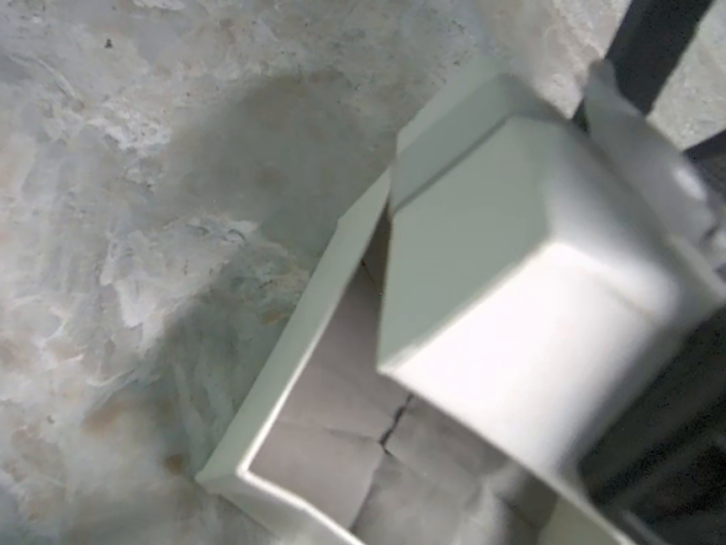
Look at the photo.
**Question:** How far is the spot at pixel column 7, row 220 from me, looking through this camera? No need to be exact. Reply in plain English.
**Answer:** I'd say 112 mm.

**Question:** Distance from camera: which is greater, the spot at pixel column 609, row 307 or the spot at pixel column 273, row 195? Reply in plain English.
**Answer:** The more distant is the spot at pixel column 273, row 195.

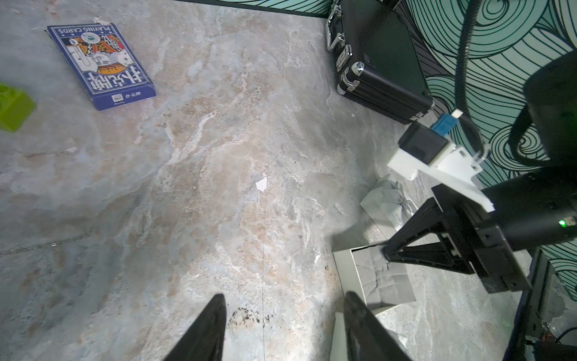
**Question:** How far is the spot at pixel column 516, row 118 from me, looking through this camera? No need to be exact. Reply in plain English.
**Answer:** I'd say 480 mm.

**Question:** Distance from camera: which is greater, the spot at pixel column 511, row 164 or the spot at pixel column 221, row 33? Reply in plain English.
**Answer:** The more distant is the spot at pixel column 511, row 164.

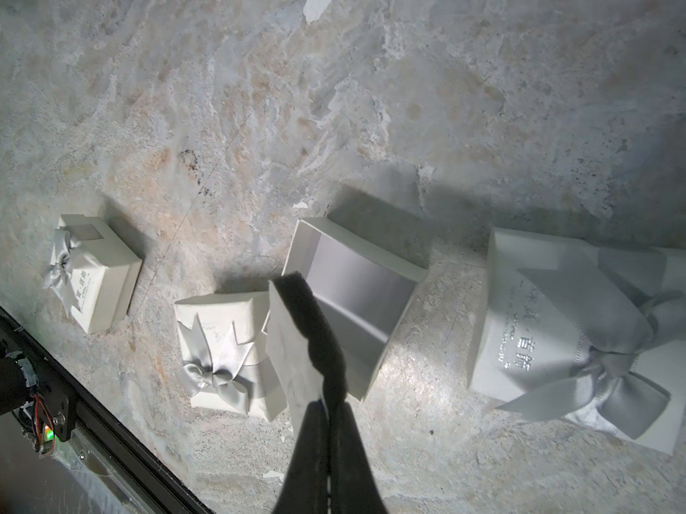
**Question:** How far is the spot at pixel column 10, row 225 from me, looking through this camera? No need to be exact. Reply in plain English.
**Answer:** I'd say 346 mm.

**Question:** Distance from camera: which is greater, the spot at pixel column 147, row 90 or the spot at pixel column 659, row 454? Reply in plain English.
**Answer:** The more distant is the spot at pixel column 147, row 90.

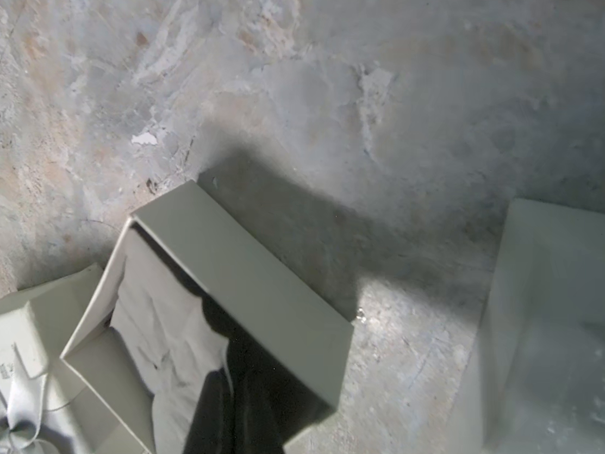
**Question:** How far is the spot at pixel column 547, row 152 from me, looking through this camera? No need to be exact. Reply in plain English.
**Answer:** I'd say 102 mm.

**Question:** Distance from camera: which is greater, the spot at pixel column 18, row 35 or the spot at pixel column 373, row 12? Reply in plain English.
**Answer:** The more distant is the spot at pixel column 18, row 35.

